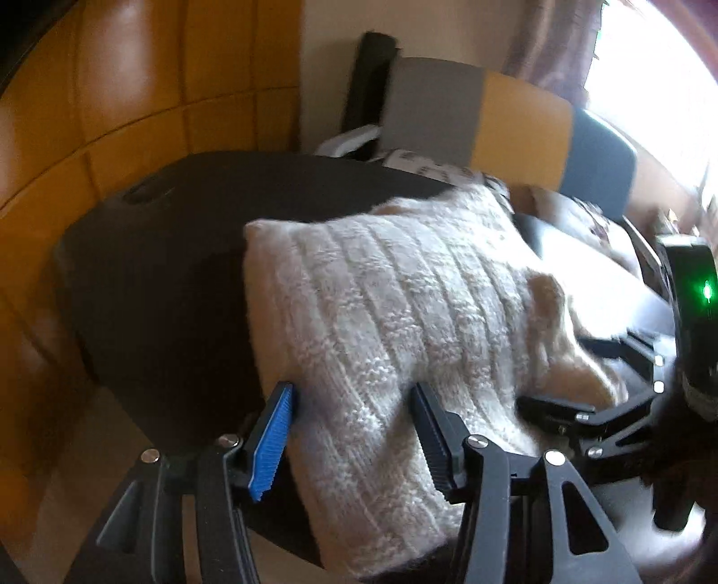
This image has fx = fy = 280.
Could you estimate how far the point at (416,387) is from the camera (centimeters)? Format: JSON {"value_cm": 11.1}
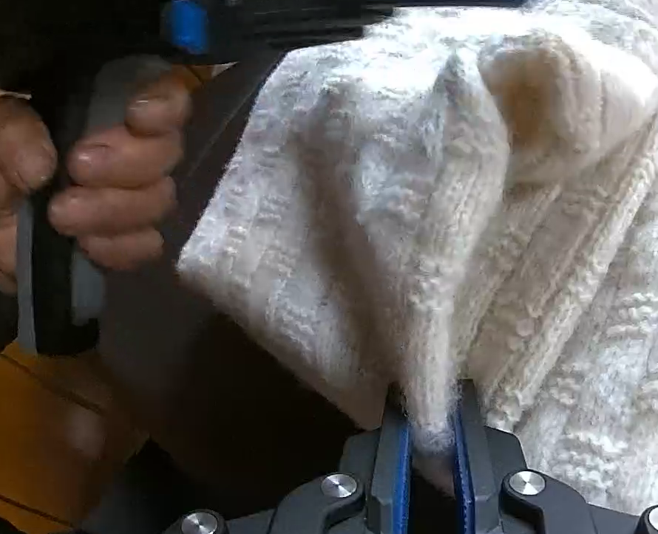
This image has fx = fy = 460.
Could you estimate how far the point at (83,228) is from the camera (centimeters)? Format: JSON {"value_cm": 16.2}
